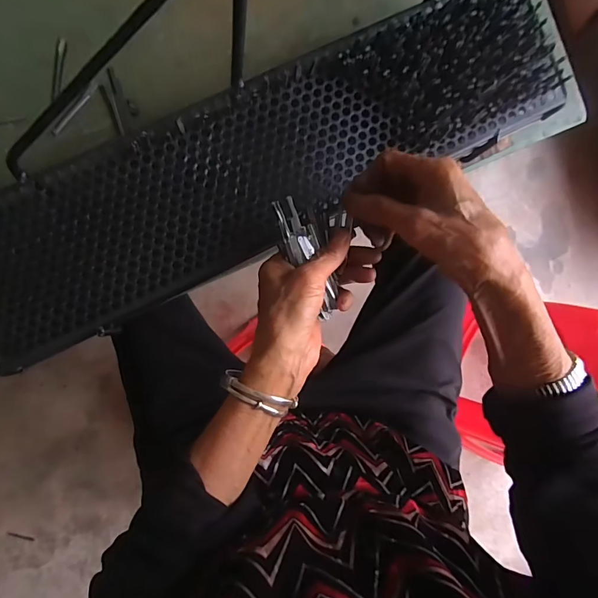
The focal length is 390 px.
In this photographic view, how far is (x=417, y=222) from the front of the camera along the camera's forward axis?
11.72 inches

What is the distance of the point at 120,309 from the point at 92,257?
5.2 cm

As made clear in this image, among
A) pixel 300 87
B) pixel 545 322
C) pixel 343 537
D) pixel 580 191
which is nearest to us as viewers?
pixel 343 537

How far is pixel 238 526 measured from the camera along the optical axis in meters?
0.278

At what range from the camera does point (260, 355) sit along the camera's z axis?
28.9 centimetres

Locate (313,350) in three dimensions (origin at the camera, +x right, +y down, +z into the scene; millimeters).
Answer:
(9, 43, 309)

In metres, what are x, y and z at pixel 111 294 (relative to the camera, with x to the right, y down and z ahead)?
(-0.170, -0.003, 0.340)

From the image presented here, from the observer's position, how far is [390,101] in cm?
39.2

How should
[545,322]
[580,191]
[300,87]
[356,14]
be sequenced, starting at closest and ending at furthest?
[545,322]
[300,87]
[356,14]
[580,191]

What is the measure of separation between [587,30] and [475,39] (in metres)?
1.142

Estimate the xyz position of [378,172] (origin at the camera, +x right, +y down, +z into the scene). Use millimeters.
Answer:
(61, -99, 326)

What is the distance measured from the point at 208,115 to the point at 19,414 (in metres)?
0.930

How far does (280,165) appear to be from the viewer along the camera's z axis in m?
0.374

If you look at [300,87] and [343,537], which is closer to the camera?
[343,537]

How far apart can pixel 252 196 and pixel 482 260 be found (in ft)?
0.665

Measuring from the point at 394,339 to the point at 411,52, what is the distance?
30.1cm

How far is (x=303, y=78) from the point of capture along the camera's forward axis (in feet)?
1.244

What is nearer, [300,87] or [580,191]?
[300,87]

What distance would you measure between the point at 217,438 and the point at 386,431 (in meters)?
0.227

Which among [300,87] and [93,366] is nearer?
[300,87]

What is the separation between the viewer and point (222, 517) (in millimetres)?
277

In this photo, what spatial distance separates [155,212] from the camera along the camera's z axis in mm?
352

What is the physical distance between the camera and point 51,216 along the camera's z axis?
33.5 cm
